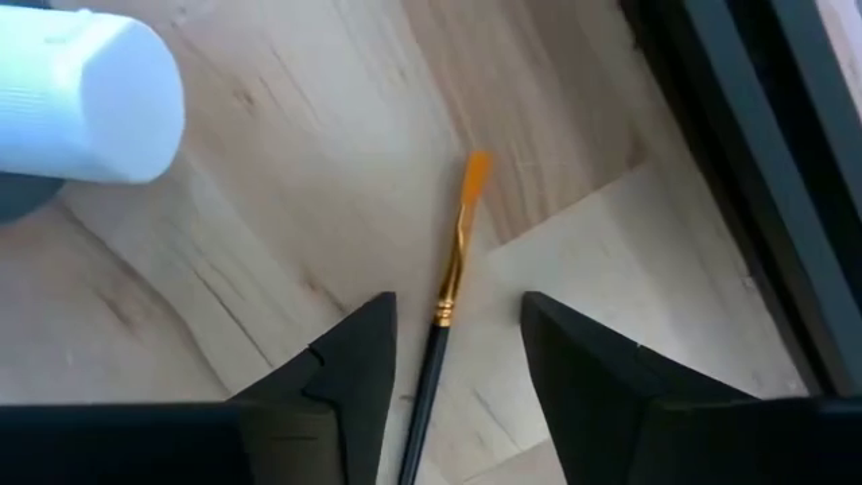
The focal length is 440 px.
A tool is carried from the white cap at [90, 85] straight over to the thin orange-tipped brush at [477, 173]. Does it head left or right in the picture?
Right

In 'the white cap at [90, 85] is ___ the camera than the thin orange-tipped brush at [477, 173]', which phrase, farther from or closer to, would make the sentence wrong?
Farther from

Scanning the picture left to right like English text, which would you reach first, the white cap at [90, 85] or the thin orange-tipped brush at [477, 173]?
The white cap

Suppose a leash fixed at the camera lets a toy go as far as the thin orange-tipped brush at [477, 173] at most. Could the toy get to the white cap at [90, 85]?
Yes

